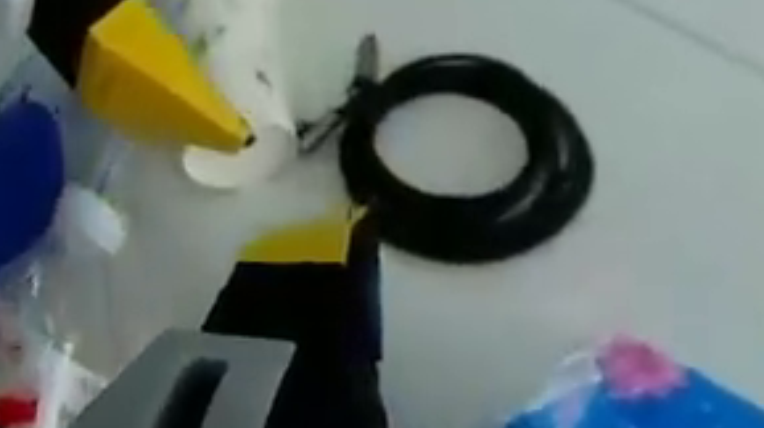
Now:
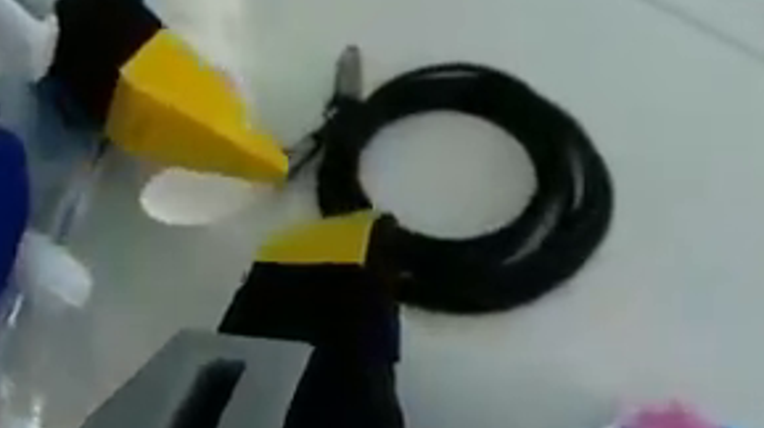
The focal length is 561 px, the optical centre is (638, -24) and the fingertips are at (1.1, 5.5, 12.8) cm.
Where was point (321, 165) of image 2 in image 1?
[342, 135]
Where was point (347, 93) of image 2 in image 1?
[366, 76]
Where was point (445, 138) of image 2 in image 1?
[449, 115]
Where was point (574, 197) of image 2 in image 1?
[559, 168]
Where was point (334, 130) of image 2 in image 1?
[356, 107]
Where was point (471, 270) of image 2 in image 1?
[470, 226]
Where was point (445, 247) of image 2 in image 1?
[448, 203]
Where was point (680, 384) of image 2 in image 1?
[650, 328]
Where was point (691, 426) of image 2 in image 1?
[658, 362]
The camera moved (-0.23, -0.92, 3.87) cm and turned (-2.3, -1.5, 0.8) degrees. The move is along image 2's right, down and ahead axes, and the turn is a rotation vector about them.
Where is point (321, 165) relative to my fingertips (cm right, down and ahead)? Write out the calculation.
In image 1: (342, 135)
Lens distortion: too large to triangulate
Depth ≈ 17.9 cm
Right of the camera ≈ -12.0 cm
Down from the camera ≈ 7.2 cm
Offset = (right, down, depth) − fingertips = (-12.0, 7.2, 17.9) − (1.1, 5.5, 12.8) = (-13.1, 1.7, 5.1) cm
Between the fingers? no
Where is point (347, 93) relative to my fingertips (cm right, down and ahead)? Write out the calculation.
In image 1: (366, 76)
Lens distortion: too large to triangulate
Depth ≈ 19.6 cm
Right of the camera ≈ -11.4 cm
Down from the camera ≈ 4.6 cm
Offset = (right, down, depth) − fingertips = (-11.4, 4.6, 19.6) − (1.1, 5.5, 12.8) = (-12.5, -0.9, 6.8) cm
Between the fingers? no
